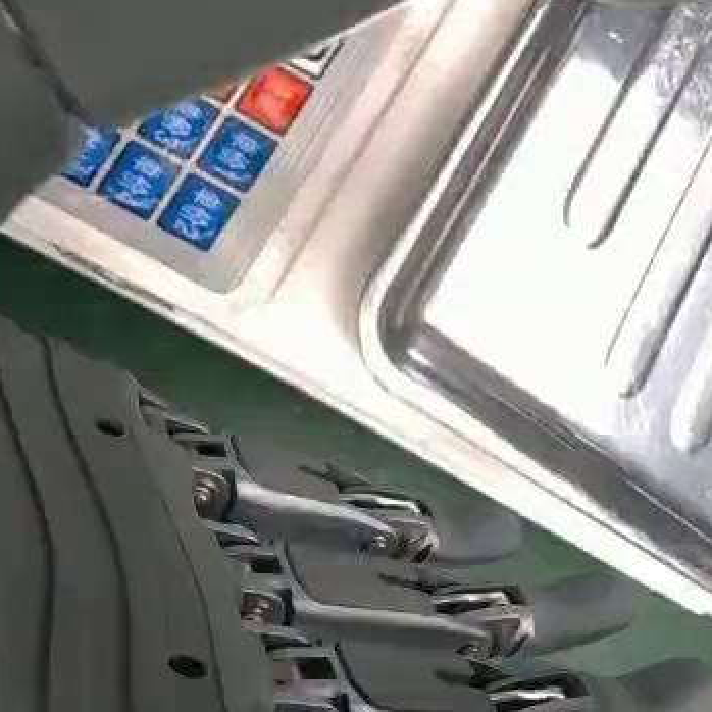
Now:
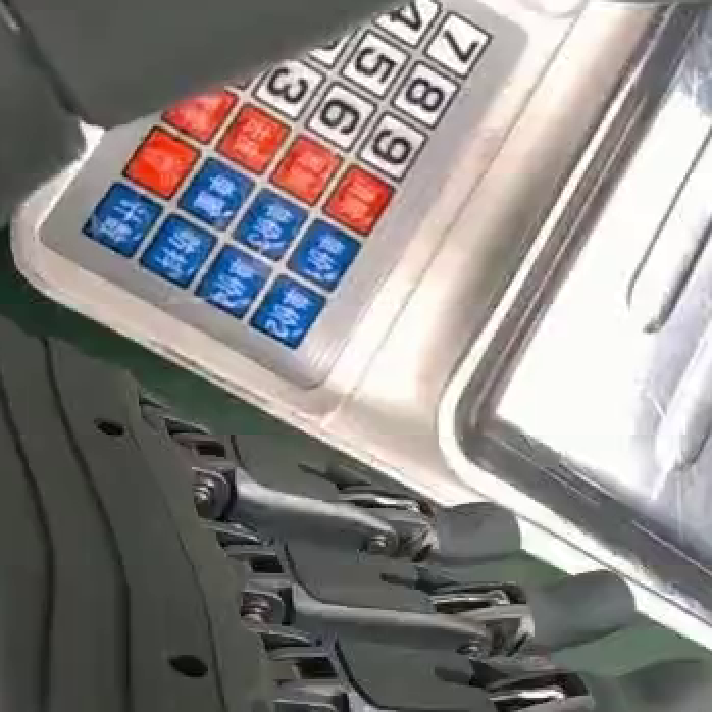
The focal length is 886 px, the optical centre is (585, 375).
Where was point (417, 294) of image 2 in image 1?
[337, 193]
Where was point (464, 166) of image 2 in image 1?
[387, 63]
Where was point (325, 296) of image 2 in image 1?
[238, 196]
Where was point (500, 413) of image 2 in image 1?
[428, 319]
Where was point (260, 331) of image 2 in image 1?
[168, 232]
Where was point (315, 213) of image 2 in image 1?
[227, 110]
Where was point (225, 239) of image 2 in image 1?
[129, 136]
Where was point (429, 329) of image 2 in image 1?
[349, 226]
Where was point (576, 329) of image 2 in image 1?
[509, 238]
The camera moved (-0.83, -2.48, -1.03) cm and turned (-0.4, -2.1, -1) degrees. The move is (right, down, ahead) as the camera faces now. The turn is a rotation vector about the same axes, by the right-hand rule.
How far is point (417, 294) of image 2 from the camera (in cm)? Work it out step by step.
Same point in image 1: (337, 193)
Lens distortion: small
With the camera's turn undone = (337, 193) rotated by (0.4, 2.1, 1) degrees = (375, 184)
Shift in y = 184 - 294 = -110 px
Pixels from centre = 184 - 375 = -191 px
Depth = (focal length * move down - pixels from centre * move ahead) / shift = (886 * (-2.48) - (-191) * (-1.03)) / (-110) = (-2197.28 - 196.73) / (-110) = -2394.01 / (-110) = 21.8 cm
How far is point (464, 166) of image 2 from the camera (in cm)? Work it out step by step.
Same point in image 1: (387, 63)
Lens distortion: small
With the camera's turn undone = (387, 63) rotated by (0.4, 2.1, 1) degrees = (426, 55)
Shift in y = 55 - 166 = -111 px
Pixels from centre = 55 - 375 = -320 px
Depth = (focal length * move down - pixels from centre * move ahead) / shift = (886 * (-2.48) - (-320) * (-1.03)) / (-111) = (-2197.28 - 329.6) / (-111) = -2526.88 / (-111) = 22.8 cm
